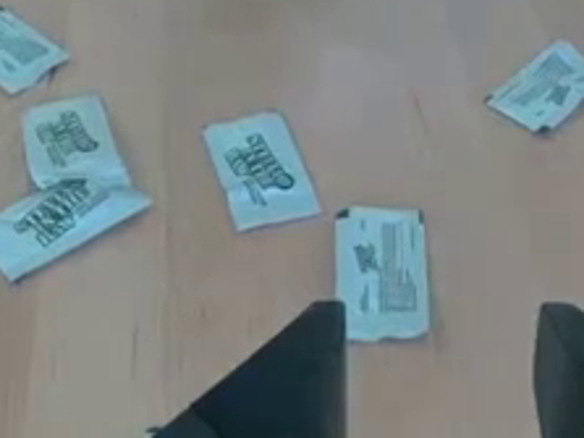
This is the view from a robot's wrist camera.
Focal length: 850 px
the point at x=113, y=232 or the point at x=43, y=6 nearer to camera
point at x=113, y=232
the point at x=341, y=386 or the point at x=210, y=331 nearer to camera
point at x=341, y=386
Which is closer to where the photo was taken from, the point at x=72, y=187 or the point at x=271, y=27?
point at x=72, y=187
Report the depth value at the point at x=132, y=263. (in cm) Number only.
32.9
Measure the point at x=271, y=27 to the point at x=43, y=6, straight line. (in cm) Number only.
11.6
